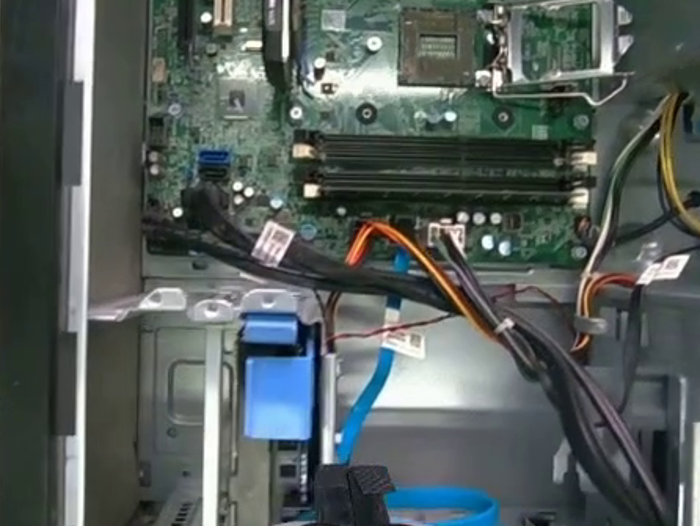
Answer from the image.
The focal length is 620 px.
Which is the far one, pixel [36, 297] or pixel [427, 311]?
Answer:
Pixel [427, 311].
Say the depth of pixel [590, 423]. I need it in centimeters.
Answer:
25.8 cm.
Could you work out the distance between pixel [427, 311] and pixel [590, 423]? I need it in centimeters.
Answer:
8.8 cm.
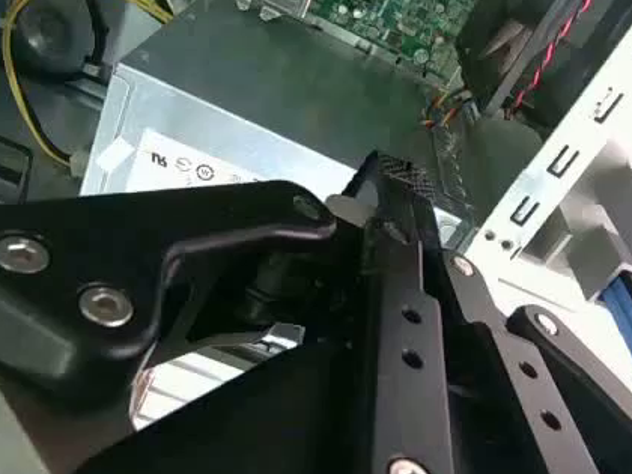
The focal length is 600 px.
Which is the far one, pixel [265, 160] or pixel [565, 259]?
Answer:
Pixel [565, 259].
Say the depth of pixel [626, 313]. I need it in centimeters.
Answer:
34.9 cm.
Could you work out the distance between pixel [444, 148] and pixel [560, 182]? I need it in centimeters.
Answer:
8.3 cm.
